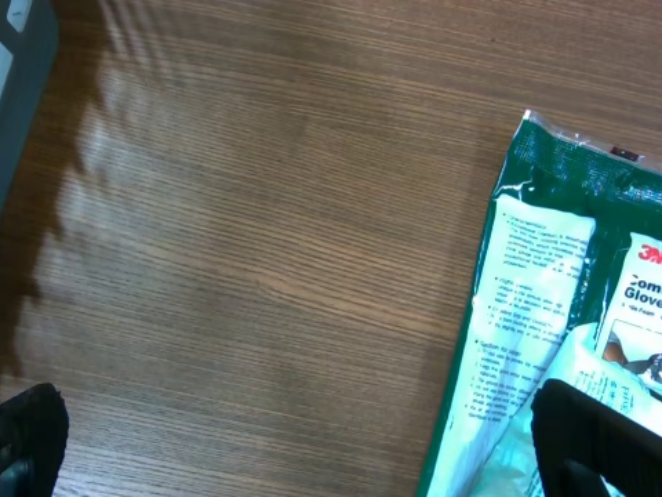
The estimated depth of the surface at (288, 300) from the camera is 24cm.
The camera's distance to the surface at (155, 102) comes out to 24cm.
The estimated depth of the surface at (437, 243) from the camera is 25cm.
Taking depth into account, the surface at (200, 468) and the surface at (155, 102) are 20cm apart.
